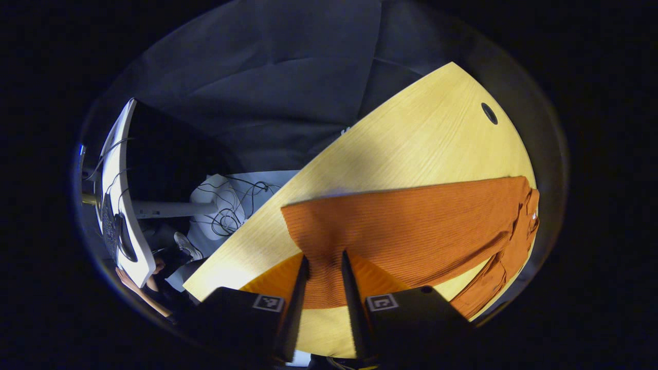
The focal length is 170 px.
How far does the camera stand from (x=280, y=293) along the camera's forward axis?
0.07 meters

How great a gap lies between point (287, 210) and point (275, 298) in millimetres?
77

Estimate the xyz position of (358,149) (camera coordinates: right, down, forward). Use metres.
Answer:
(0.026, -0.039, 0.136)

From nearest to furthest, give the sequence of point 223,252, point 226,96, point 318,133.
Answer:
point 223,252 → point 226,96 → point 318,133

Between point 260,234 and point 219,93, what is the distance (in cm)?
53.1

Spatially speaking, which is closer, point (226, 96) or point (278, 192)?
point (278, 192)

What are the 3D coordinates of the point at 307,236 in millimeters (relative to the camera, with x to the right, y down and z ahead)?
(-16, 42, 125)

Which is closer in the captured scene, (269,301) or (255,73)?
(269,301)

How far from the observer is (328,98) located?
497 mm

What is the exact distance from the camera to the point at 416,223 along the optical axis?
135mm

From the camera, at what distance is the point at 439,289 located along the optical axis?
139mm

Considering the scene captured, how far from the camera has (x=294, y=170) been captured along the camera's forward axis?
960mm

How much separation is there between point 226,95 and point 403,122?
1.759 ft

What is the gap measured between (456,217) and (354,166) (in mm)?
132

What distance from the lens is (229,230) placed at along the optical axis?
33.61 inches

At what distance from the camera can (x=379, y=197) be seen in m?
0.13

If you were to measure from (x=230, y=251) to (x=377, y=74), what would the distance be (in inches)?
23.52

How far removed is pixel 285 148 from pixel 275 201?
2.609 feet

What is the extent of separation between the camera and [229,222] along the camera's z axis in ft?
2.79

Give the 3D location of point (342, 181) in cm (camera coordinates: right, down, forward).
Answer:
(1.2, -0.8, 13.4)

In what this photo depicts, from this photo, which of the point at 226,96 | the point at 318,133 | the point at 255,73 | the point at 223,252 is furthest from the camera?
the point at 318,133

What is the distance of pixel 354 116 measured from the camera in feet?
2.13
